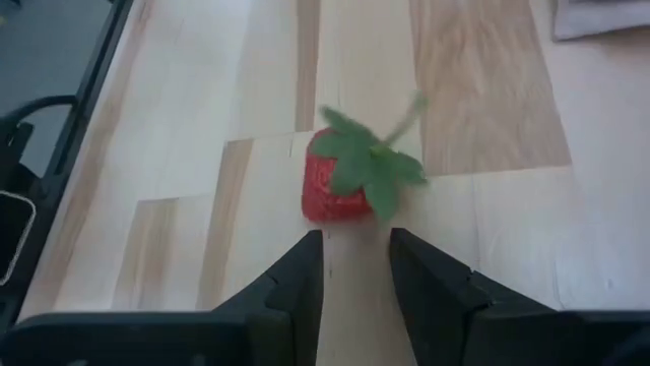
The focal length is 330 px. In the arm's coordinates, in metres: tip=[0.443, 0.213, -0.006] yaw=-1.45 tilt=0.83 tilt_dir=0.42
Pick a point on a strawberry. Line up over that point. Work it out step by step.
Strawberry: at (340, 183)
Going straight down, the gripper lands at: (363, 246)
Gap right in the image ≈ -0.003 m
Gap up in the image ≈ 0.016 m
Image right, in the arm's axes = (cos(yaw), sin(yaw)) = (cos(-1.45), sin(-1.45)) = (0.121, -0.993)
Image up, in the arm's axes = (-sin(yaw), cos(yaw)) = (0.993, 0.121)
Move = gap right * image right + gap up * image up = -0.003 * (0.121, -0.993) + 0.016 * (0.993, 0.121) = (0.016, 0.005) m
New position = tip + move = (0.443, 0.213) + (0.016, 0.005) = (0.459, 0.218) m
Distance to move = sqrt(0.016^2 + 0.005^2) = 0.017 m
Lined up already (within 0.02 m)? 0.017 < 0.02, so yes
